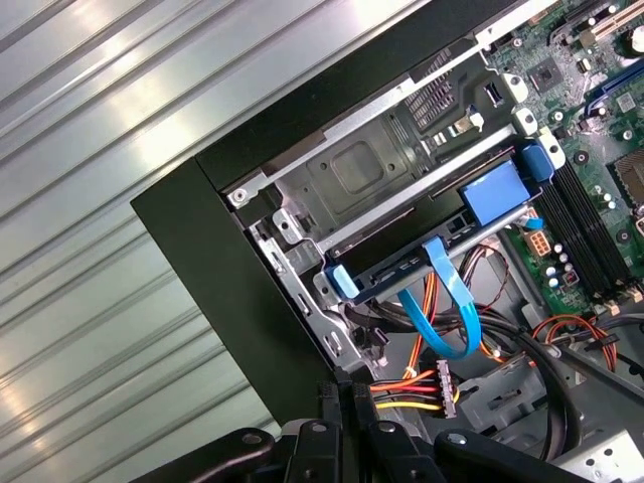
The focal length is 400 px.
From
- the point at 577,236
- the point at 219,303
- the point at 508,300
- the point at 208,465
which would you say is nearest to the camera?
the point at 208,465

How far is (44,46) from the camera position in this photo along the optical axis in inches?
13.06

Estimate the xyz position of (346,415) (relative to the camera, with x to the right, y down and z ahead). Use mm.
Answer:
(8, 56, 131)

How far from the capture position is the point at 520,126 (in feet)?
0.590

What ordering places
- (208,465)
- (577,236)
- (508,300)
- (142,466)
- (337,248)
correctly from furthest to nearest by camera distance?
(142,466), (508,300), (577,236), (337,248), (208,465)

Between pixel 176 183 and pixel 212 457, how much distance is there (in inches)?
4.56

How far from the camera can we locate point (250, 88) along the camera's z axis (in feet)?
1.102

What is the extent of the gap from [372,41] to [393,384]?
14.8 cm

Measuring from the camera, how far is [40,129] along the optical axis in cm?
34.0

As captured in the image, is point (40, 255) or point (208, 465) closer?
point (208, 465)

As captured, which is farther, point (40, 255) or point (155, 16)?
point (40, 255)

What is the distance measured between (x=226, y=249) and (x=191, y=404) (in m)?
0.250

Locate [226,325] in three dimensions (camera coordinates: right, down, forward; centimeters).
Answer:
(-4.2, 3.5, 17.6)

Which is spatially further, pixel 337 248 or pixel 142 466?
pixel 142 466

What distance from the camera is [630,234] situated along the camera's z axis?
0.323 metres

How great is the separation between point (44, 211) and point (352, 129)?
313 mm

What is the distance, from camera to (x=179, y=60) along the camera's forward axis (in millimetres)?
334

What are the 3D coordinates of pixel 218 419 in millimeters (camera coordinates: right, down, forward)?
(-95, 158, 364)

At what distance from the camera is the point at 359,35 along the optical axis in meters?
0.330

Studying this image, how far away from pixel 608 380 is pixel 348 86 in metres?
0.259

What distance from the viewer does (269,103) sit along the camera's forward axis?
337mm

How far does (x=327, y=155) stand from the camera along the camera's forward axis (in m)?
0.334
